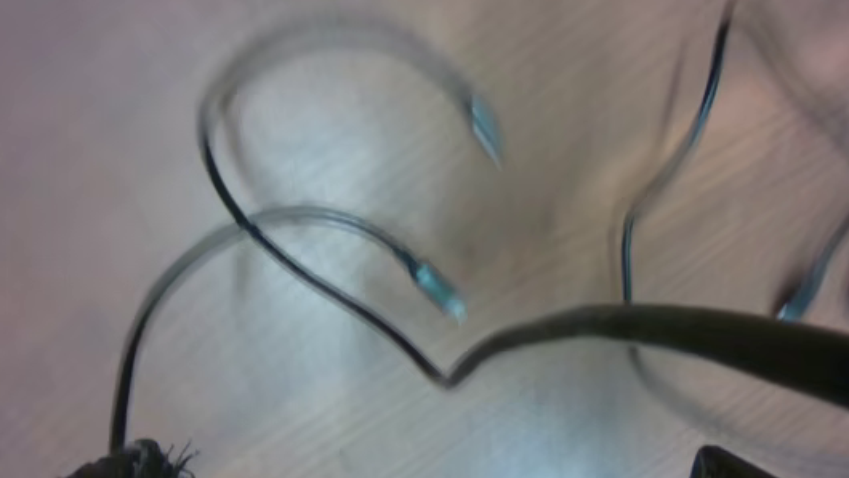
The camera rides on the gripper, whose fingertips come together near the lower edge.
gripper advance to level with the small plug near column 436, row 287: 207 mm
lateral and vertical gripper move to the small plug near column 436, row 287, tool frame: left by 2 mm / down by 62 mm
